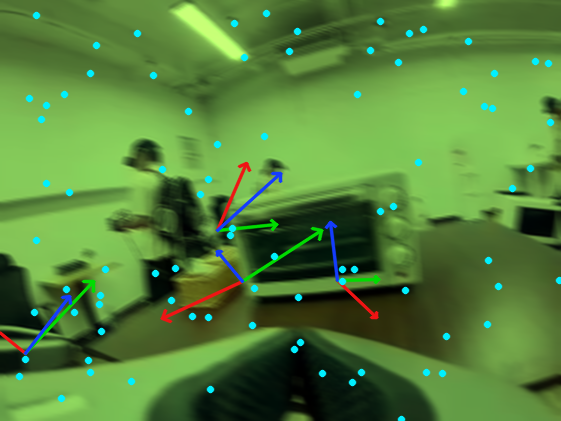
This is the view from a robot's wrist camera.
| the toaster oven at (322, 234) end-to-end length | 41.4 cm |
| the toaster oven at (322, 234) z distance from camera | 53.7 cm |
